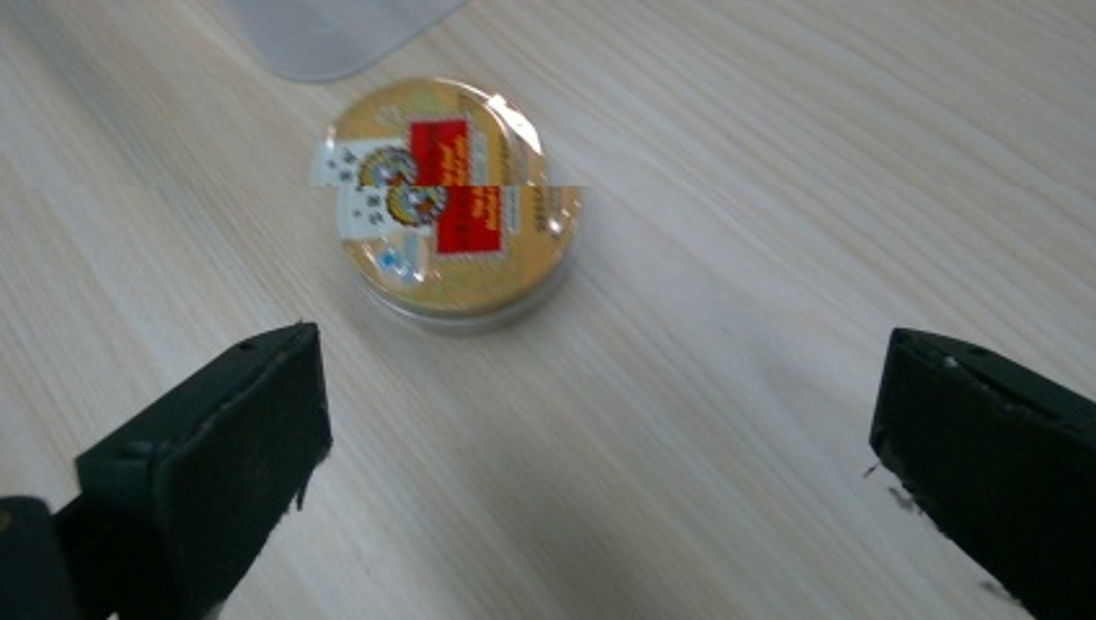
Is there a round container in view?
Yes, there is a round container in view.
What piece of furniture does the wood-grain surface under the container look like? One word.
Table
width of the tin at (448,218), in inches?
Around 2.6 in, I'd say.
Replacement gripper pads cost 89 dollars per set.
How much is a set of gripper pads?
A set costs 89 dollars.
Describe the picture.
A round, gold-topped container with a red patch on its lid sits on a pale wood-grain surface between two dark gripper fingers, with part of a translucent grey item at the top edge.
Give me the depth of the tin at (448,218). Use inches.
That's 6.4 in.
